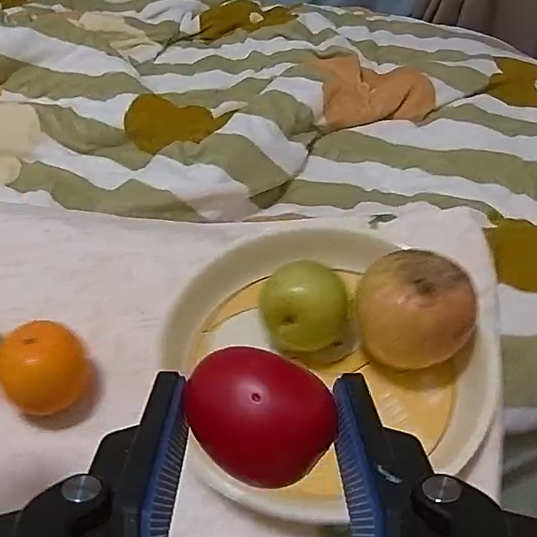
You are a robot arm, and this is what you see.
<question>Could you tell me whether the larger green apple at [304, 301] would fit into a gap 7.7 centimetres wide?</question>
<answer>Yep.</answer>
